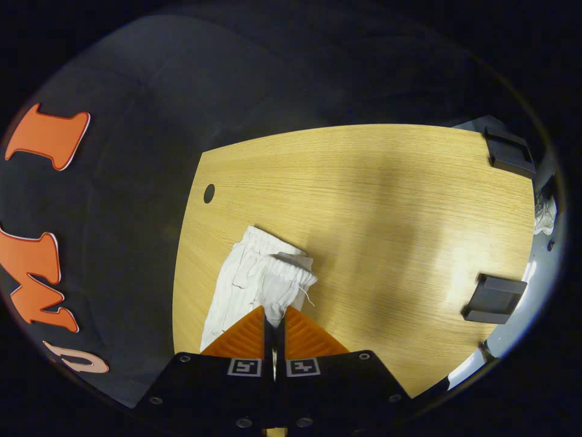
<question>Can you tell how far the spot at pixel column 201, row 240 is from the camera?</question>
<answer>Estimated at 42.3 centimetres.</answer>
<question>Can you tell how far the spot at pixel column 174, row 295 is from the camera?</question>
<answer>Estimated at 49.8 centimetres.</answer>
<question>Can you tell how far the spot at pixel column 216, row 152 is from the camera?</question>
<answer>Estimated at 46.5 centimetres.</answer>
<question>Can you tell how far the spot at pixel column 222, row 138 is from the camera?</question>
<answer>Estimated at 55.5 centimetres.</answer>
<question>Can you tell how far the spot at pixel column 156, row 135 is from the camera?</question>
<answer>Estimated at 37.2 centimetres.</answer>
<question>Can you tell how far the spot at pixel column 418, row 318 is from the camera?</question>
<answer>Estimated at 14.4 centimetres.</answer>
